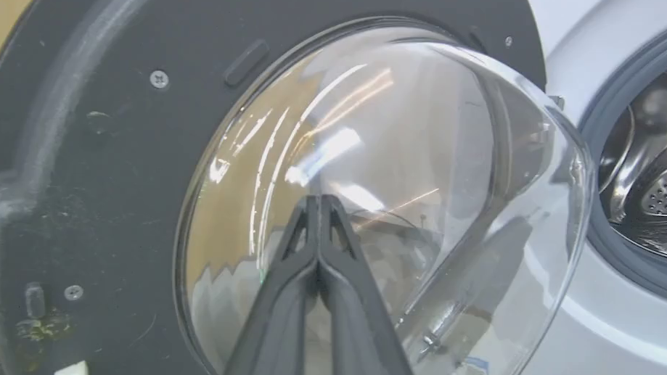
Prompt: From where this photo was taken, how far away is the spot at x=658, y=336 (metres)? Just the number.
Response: 0.436

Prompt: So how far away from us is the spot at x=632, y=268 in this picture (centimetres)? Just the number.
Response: 42.7

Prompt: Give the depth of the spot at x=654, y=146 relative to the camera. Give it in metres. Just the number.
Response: 0.661

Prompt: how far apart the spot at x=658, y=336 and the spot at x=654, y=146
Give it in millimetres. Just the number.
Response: 402

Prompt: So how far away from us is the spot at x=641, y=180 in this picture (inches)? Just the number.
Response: 25.9

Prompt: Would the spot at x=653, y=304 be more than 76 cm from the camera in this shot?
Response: no

